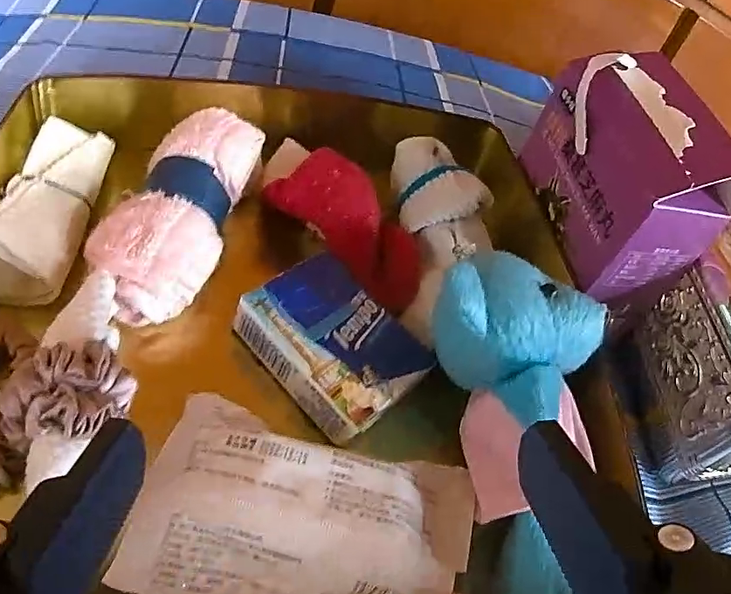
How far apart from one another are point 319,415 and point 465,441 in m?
0.060

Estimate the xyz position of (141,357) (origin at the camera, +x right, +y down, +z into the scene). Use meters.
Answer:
(-0.099, 0.028, 0.222)

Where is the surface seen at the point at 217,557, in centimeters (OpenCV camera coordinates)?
(-4.8, 8.7, 15.9)

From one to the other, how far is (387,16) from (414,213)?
0.311 meters

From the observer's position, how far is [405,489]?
19.0 centimetres

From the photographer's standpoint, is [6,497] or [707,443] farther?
[707,443]

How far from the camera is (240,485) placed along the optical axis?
0.172 meters

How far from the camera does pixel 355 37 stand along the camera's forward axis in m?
0.438

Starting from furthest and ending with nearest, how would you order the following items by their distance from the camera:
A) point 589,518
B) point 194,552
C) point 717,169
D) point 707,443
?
1. point 707,443
2. point 717,169
3. point 194,552
4. point 589,518

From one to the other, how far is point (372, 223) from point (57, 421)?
17.6cm

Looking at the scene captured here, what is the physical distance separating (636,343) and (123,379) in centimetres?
26.7

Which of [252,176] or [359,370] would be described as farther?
[252,176]

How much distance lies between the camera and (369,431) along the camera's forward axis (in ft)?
0.742

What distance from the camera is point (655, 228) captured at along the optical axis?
20.6cm

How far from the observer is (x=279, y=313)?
0.222 metres

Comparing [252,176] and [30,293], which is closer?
[30,293]

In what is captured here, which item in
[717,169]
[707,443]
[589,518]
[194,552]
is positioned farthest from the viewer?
[707,443]

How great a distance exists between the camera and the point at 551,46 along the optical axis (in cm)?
51.0

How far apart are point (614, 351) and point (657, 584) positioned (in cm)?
25.9

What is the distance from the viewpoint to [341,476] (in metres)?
0.183

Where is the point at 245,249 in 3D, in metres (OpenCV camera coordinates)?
(-0.062, -0.025, 0.274)

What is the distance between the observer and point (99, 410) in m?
0.153

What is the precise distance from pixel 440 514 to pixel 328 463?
0.169 feet
